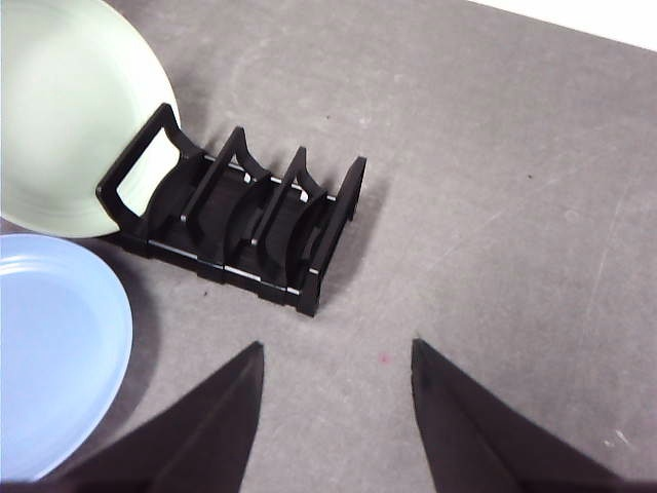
Question: Is the black rack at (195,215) positioned to the left or right of the gripper in this frame?
Answer: left

Question: The black rack is how far from the camera?
Answer: 0.355 metres

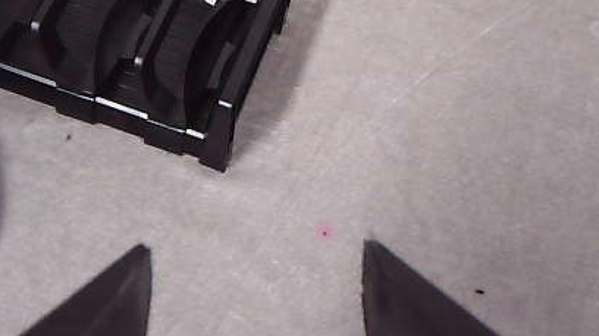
Question: Is the black rack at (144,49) positioned to the left or right of the gripper in this frame?
Answer: left

Question: The black rack is how far from the camera?
Answer: 0.333 metres

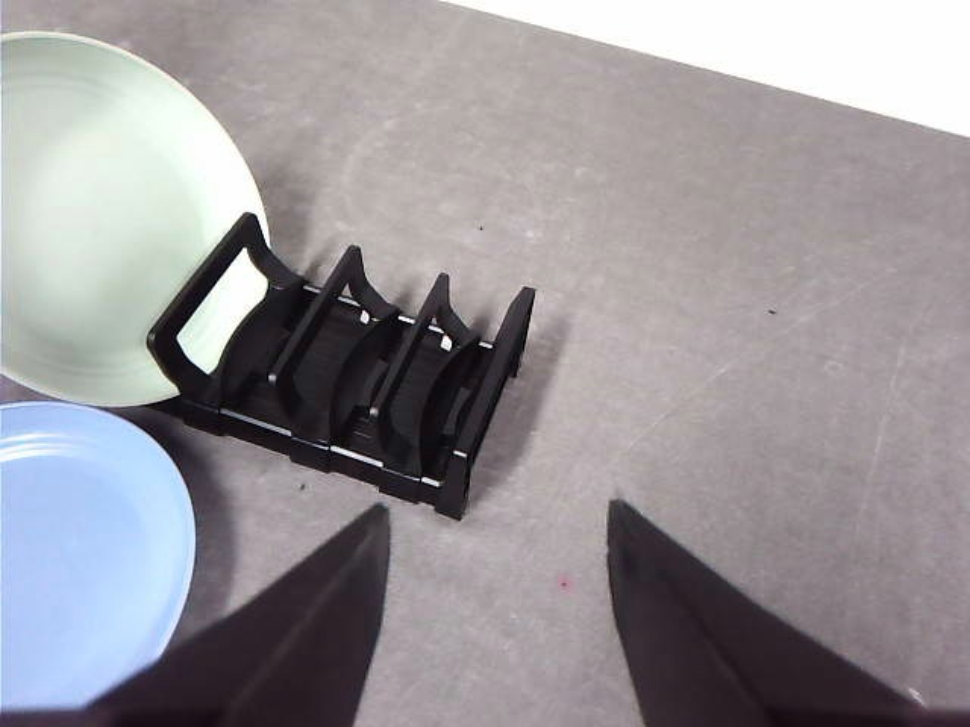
Question: Is the black rack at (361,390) positioned to the left or right of the gripper in this frame?
Answer: left

Question: The black rack is how far from the camera?
Answer: 0.420 metres

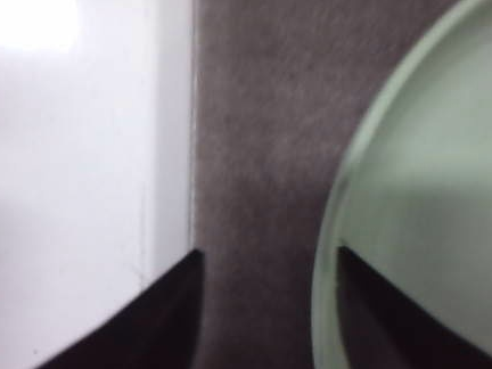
Question: Is the pale green plate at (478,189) positioned to the left or right of the gripper in this frame?
Answer: right

Question: The pale green plate is how far from the camera?
Answer: 0.201 metres

